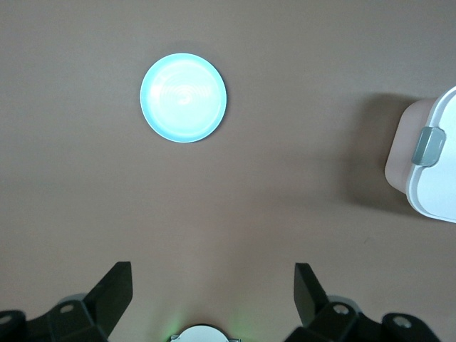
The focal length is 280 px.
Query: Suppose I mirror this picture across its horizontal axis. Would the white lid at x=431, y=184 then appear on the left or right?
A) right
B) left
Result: A) right
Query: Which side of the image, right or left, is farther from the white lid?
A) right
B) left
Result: B) left
